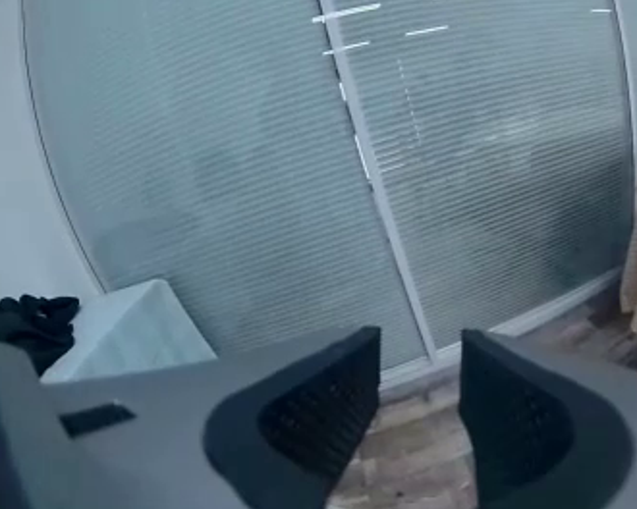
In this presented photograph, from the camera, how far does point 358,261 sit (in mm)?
963

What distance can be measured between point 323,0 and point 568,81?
846 millimetres

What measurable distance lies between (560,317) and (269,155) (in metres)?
1.325

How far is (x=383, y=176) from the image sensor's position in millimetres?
825

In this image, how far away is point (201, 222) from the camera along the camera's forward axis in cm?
94.7

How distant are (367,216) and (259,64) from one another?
0.544m

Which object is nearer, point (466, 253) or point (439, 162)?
point (439, 162)

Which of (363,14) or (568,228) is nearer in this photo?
(363,14)

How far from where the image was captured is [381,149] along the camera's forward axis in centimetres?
78.9

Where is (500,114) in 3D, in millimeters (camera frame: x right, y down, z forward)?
(540, -420, 694)

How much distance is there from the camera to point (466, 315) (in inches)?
41.19

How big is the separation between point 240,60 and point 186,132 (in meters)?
0.257

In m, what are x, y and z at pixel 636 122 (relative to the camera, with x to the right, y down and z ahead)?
(1.216, -0.469, 0.606)

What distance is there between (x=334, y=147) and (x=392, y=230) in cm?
31.2

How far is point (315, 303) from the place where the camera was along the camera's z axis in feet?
3.435

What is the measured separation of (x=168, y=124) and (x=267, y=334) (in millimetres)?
757

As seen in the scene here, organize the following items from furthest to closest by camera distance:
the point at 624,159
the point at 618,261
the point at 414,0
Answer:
the point at 618,261
the point at 624,159
the point at 414,0

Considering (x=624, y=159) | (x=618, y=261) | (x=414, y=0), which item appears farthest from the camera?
(x=618, y=261)

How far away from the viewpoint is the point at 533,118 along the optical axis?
2.240 feet

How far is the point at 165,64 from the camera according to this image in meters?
0.747

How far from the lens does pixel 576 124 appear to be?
2.179 ft

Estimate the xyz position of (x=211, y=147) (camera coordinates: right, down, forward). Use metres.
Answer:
(-0.323, -0.293, 0.840)

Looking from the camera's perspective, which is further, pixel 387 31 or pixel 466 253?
pixel 466 253
